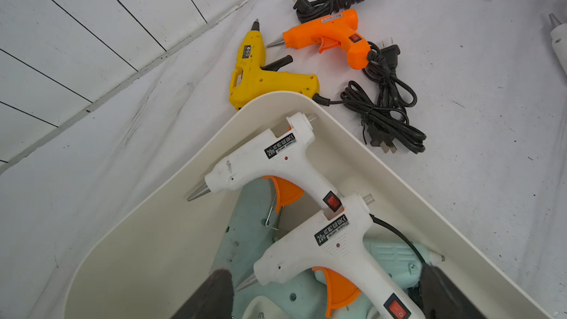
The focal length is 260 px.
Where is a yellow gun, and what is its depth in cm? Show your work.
Pixel: (256, 78)
Edges: (238, 109), (288, 55)
Apparent size = √((288 - 238)² + (109 - 55)²) = 74 px
Actual size ≈ 9.1 cm
Distance from the camera = focal length · actual size / apparent size = 260 · 9.1 / 74 = 32.0 cm
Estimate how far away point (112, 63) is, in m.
0.36
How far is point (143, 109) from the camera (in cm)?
34.6
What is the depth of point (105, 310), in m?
0.20
